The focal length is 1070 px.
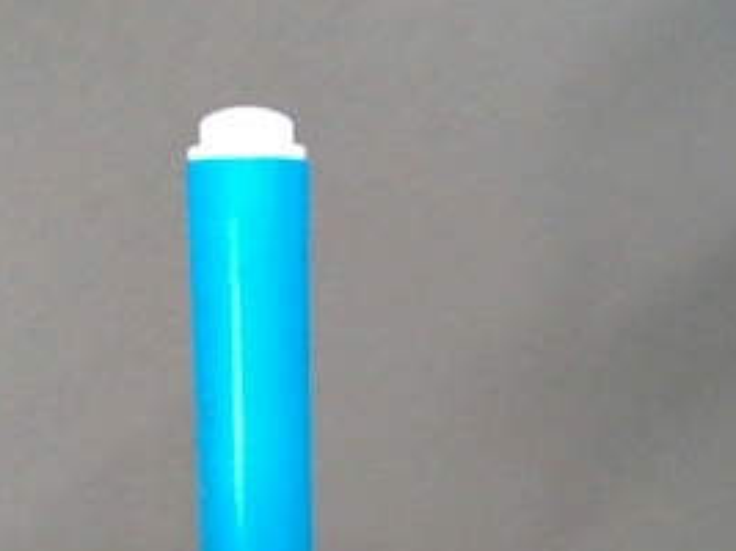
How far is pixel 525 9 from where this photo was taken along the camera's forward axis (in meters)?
0.328

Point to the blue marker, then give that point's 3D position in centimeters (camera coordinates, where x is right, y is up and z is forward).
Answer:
(249,502), at (-1.5, -2.9, 13.3)

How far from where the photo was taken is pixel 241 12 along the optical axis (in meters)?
0.318

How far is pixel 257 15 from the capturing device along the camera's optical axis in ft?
1.046

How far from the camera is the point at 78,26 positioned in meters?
0.313

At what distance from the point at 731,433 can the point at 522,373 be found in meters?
0.073

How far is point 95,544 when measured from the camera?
32.6cm

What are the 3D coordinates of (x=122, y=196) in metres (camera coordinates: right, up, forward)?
(-0.073, 0.023, 0.318)

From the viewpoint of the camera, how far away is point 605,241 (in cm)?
33.8

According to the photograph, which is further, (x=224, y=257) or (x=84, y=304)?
(x=84, y=304)

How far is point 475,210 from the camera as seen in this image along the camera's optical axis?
1.089 ft

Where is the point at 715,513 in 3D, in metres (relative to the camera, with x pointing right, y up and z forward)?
(0.114, -0.079, 0.351)

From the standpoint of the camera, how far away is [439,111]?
1.076 ft

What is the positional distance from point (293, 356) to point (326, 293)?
0.637 ft

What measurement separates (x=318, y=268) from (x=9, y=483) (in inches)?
4.59

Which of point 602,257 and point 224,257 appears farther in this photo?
point 602,257

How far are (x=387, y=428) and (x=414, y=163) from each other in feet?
0.268

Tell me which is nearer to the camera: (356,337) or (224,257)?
(224,257)
